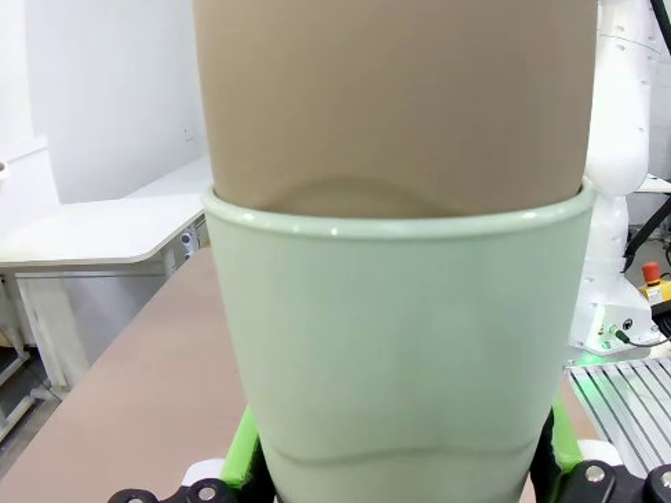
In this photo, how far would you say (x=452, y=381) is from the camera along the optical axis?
0.079 metres

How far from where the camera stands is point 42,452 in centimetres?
43.9

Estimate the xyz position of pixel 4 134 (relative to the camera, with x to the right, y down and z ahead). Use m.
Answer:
(-1.321, -0.469, 1.650)

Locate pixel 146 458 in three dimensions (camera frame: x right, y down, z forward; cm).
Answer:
(-18.9, 20.4, 44.3)

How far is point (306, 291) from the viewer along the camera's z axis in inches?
3.01

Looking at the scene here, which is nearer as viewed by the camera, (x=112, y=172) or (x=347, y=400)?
(x=347, y=400)

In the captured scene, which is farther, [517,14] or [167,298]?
[167,298]

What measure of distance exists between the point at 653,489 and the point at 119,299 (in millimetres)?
2481

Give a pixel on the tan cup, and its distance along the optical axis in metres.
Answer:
[391, 55], 0.063 metres

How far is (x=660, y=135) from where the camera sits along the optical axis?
3474 mm

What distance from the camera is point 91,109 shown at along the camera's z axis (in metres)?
2.091

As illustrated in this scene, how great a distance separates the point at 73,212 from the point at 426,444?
1717 mm

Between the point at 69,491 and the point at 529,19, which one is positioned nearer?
the point at 529,19

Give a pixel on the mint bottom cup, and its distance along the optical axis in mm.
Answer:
(397, 374), 79 mm

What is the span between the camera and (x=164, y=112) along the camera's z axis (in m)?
2.944

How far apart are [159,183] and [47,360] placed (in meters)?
1.037

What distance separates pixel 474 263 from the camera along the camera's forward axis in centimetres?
7.1

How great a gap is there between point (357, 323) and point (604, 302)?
2.783ft

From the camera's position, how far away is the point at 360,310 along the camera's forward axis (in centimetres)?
7.5
